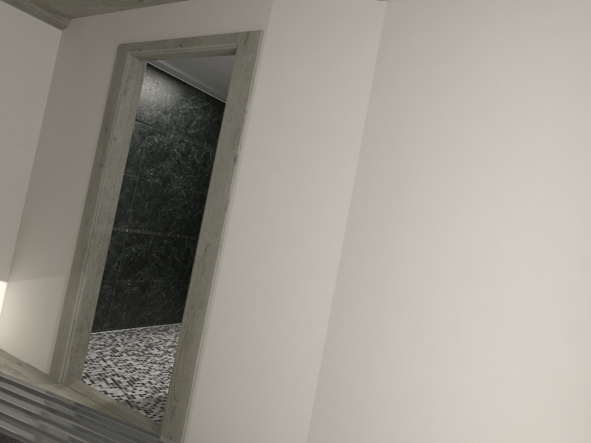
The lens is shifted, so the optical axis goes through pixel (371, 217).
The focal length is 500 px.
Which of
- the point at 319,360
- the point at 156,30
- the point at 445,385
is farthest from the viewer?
the point at 156,30

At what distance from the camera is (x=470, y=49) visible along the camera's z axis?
246 cm

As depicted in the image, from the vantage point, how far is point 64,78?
4.18 meters

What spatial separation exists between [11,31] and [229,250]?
9.09 ft

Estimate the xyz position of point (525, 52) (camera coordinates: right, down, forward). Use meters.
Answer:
(0.71, -0.76, 2.31)

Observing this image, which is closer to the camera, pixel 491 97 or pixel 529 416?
pixel 529 416

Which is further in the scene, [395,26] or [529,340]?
[395,26]

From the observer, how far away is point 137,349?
476cm

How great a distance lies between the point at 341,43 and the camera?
2827mm

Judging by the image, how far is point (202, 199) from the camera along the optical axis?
6.22 metres

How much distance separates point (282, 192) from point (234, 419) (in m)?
1.29

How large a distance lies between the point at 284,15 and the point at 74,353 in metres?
2.79

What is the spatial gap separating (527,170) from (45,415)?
211 centimetres

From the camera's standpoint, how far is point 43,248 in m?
3.98

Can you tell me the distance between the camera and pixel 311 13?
2.92 metres

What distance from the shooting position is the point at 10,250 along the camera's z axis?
13.7ft

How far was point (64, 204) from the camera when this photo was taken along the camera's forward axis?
391cm

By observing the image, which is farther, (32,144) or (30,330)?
(32,144)

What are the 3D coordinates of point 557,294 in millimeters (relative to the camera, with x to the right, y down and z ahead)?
(774, 320, 2099)

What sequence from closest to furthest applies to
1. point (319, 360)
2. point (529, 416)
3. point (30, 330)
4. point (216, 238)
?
point (529, 416), point (319, 360), point (216, 238), point (30, 330)

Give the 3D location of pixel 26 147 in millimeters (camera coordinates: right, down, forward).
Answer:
(-2853, -579, 4180)

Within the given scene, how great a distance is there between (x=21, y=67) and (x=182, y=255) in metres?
2.65

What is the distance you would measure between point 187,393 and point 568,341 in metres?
2.13
